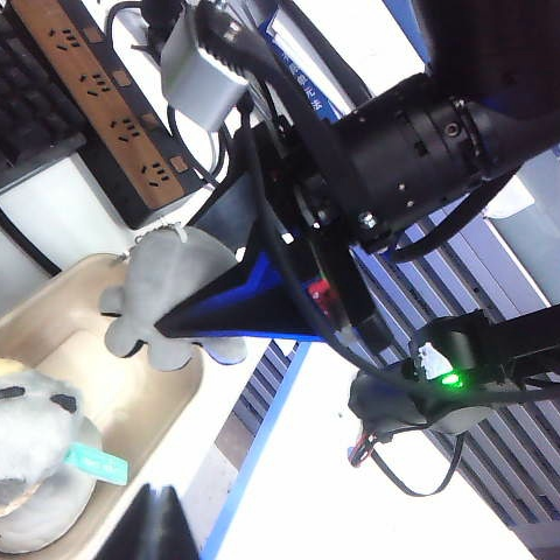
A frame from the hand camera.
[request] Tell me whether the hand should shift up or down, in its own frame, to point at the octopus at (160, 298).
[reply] It's down.
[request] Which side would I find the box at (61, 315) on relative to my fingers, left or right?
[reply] The answer is left.
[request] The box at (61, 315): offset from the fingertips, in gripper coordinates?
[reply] Move the gripper 88 millimetres left, 105 millimetres down and 222 millimetres forward.
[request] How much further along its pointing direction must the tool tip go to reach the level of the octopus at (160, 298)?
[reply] Approximately 148 millimetres.
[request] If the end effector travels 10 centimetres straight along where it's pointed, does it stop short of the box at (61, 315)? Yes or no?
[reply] Yes.
